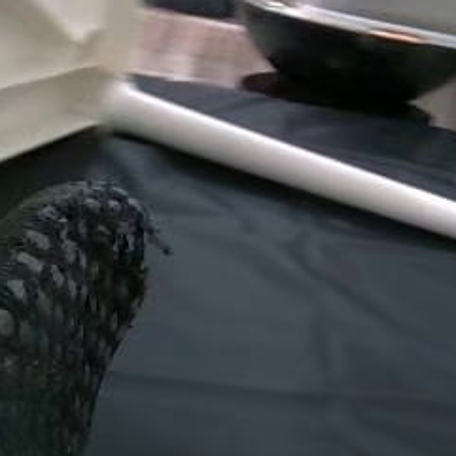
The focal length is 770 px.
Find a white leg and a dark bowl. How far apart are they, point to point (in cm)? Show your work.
White leg: pixel (140, 114), depth ≈ 63.5 cm
Dark bowl: pixel (368, 67), depth ≈ 94.0 cm
Offset across the image ≈ 23.2 cm
Depth offset = 94.0 − 63.5 = 30.5 cm
Straight-line distance = √(offset across the image² + depth offset²) = √(23.2² + 30.5²) = 38.3 cm
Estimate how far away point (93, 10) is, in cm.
55.0
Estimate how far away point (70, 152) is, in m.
0.599
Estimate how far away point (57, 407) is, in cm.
7.3
